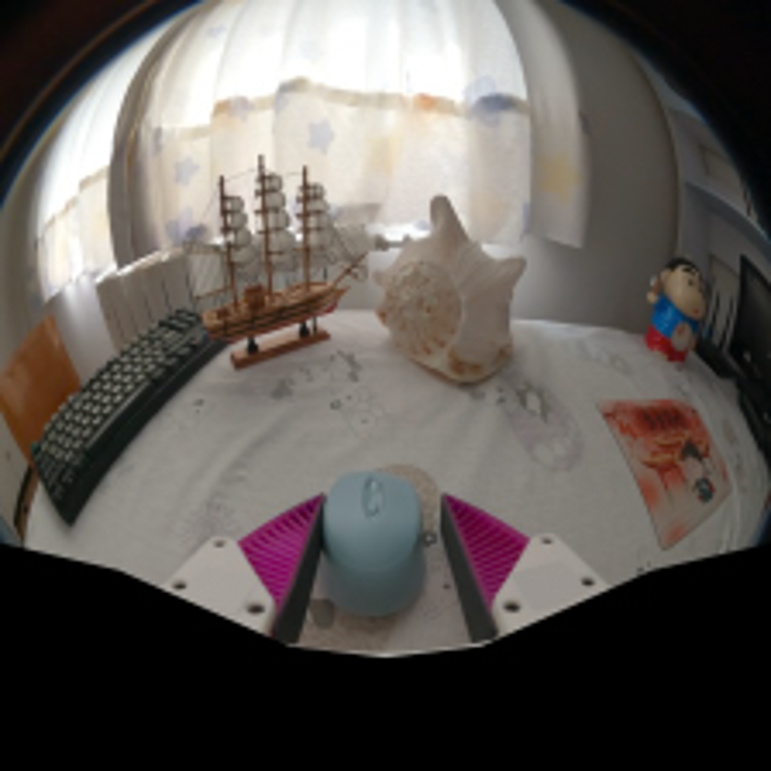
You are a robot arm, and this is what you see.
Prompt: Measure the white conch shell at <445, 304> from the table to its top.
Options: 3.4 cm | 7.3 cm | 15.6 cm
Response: 15.6 cm

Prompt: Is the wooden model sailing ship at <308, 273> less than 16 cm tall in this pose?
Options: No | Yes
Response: No

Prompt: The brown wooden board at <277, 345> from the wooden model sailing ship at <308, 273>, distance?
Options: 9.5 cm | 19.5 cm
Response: 9.5 cm

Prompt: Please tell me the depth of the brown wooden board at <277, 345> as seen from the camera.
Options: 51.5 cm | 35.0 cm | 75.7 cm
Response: 35.0 cm

